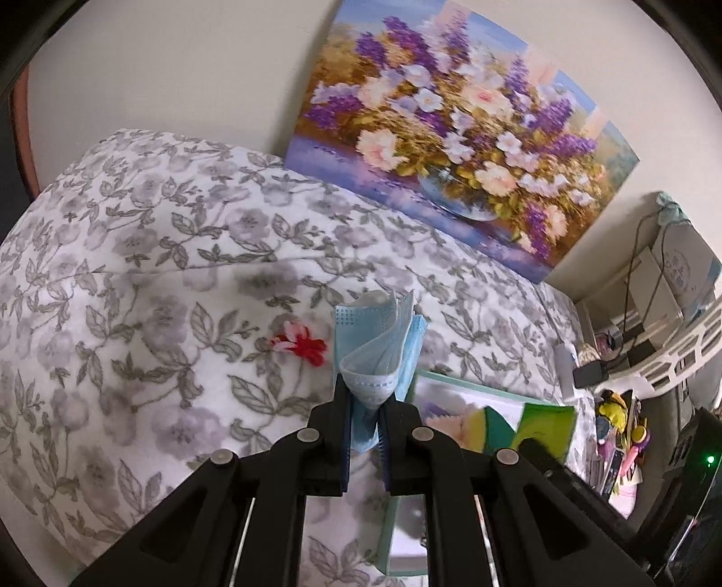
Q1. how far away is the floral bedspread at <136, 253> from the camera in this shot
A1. That's 27.0 cm.

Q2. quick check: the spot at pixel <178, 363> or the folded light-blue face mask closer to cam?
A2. The folded light-blue face mask, I think.

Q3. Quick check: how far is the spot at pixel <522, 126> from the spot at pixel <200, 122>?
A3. 61.4 cm

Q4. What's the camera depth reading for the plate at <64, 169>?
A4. There isn't a plate in this view.

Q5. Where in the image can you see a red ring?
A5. I'd need a view that shows the red ring, and this one doesn't.

